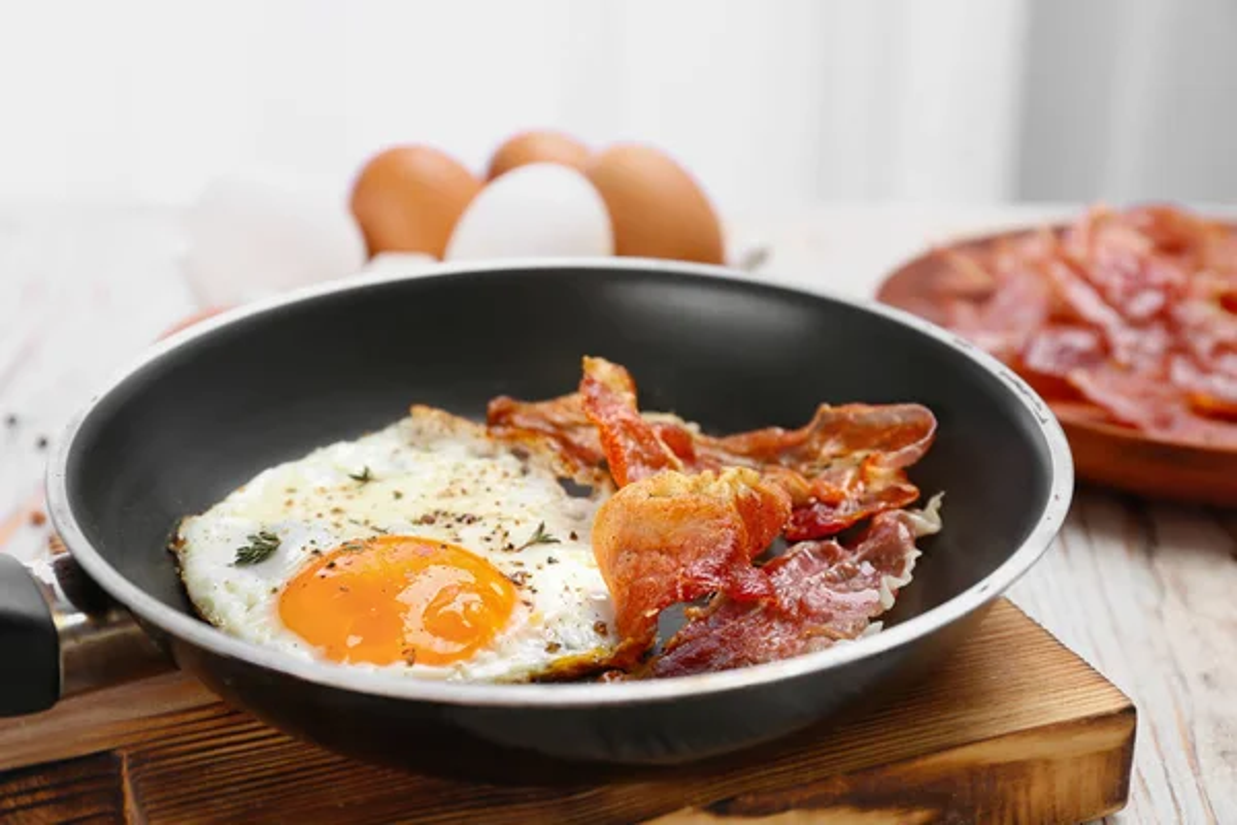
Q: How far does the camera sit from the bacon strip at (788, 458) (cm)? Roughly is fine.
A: 54
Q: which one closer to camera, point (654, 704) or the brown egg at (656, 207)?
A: point (654, 704)
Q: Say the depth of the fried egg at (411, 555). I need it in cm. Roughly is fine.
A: 48
